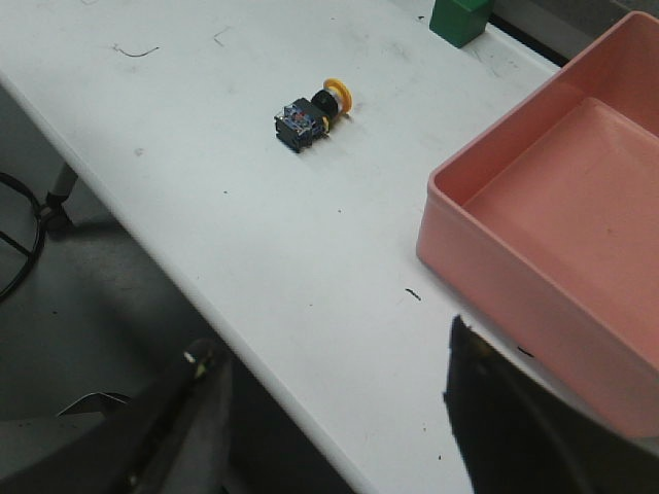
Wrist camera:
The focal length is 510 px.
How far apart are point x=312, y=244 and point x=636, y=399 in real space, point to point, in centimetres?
26.1 centimetres
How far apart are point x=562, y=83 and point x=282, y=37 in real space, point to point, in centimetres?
30.4 centimetres
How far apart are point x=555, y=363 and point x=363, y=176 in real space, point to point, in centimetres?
22.9 centimetres
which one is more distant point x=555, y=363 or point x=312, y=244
Point x=312, y=244
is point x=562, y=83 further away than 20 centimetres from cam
Yep
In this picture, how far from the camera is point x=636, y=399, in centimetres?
33.3 centimetres
